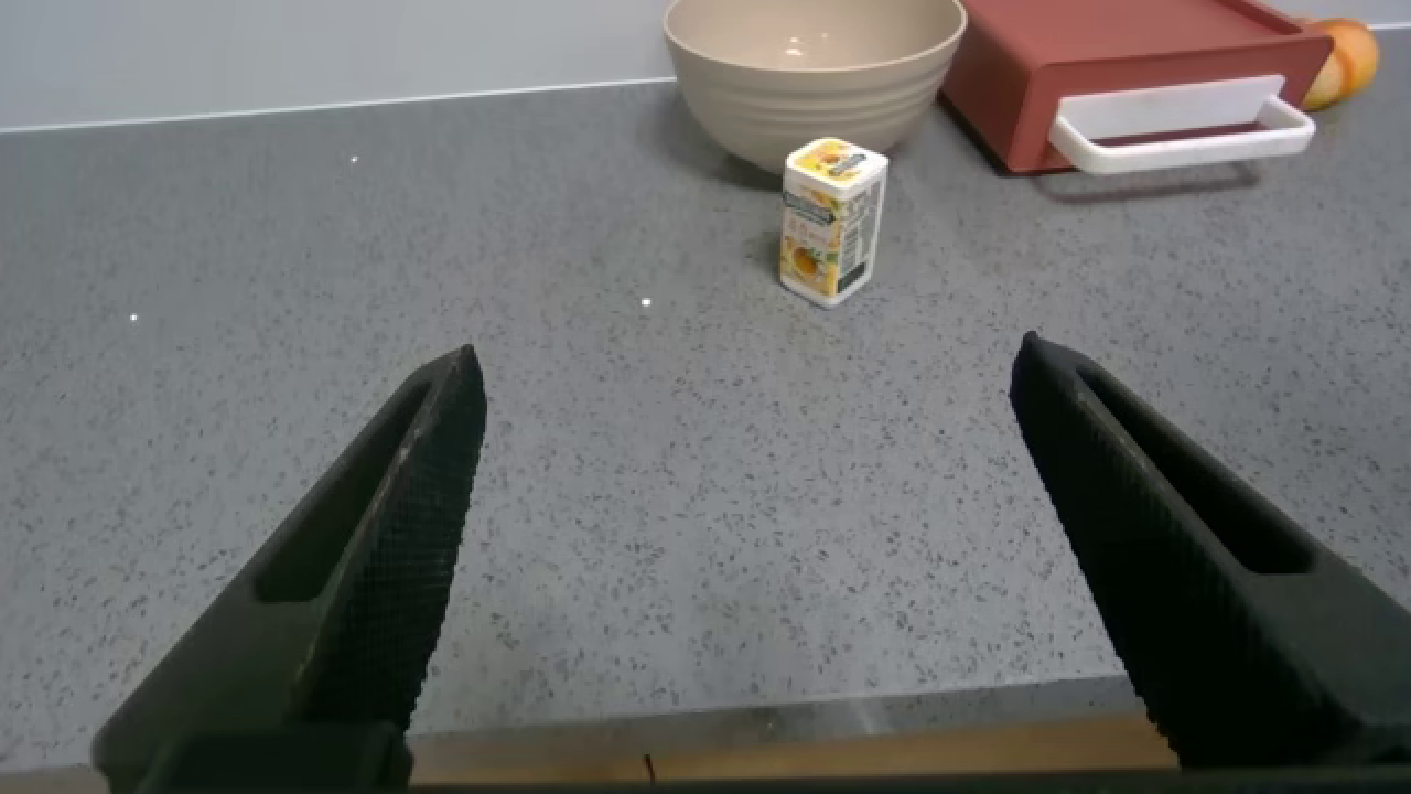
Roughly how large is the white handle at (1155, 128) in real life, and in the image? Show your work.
Actual size ≈ 15.5 cm
Edges: (1050, 139), (1302, 113)
Apparent size = √((1302 − 1050)² + (139 − 113)²) = 253 px
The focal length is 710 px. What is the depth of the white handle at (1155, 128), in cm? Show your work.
Distance from the camera = focal length × actual size ÷ apparent size = 710 × 15.5 ÷ 253 = 43.5 cm
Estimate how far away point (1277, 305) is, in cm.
39.0
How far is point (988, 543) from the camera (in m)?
0.30
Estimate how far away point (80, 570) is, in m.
0.31
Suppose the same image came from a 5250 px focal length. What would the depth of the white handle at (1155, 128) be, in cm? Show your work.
Distance from the camera = focal length × actual size ÷ apparent size = 5250 × 15.5 ÷ 253 = 321.6 cm
